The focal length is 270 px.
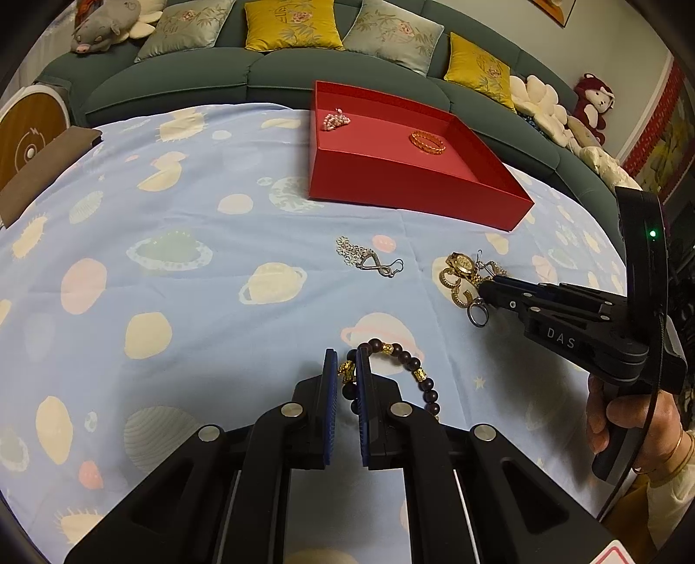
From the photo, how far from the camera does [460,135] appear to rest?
0.352m

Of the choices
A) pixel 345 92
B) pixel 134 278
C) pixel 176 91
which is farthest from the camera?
pixel 176 91

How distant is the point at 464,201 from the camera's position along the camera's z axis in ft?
0.763

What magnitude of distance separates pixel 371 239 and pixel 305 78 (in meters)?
0.772

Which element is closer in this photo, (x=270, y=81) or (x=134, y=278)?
(x=134, y=278)

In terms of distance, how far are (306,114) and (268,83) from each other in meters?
0.534

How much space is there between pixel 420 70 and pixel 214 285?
4.300 feet

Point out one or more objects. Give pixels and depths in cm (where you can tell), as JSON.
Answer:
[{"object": "ring", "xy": [478, 313]}, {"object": "green sofa", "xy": [261, 74], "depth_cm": 60.5}, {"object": "blue planet-print cloth", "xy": [174, 269], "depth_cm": 15.4}, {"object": "red box", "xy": [404, 191], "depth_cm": 22.0}, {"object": "gold watch", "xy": [461, 263], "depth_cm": 21.9}, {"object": "orange bracelet", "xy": [428, 141]}]

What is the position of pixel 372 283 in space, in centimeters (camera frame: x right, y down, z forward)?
(1.6, -0.6, 18.6)

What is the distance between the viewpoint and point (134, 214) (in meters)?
0.166

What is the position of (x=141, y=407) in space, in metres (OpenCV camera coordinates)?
(-0.112, 0.062, 0.103)

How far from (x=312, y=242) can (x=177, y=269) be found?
0.100m

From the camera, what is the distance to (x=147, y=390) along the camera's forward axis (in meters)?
0.109

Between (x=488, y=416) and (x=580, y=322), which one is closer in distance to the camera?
(x=580, y=322)

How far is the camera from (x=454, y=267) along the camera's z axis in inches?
8.42

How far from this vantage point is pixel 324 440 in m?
0.066

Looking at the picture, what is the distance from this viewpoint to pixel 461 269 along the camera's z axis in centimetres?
21.5

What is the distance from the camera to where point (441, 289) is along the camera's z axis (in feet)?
0.653
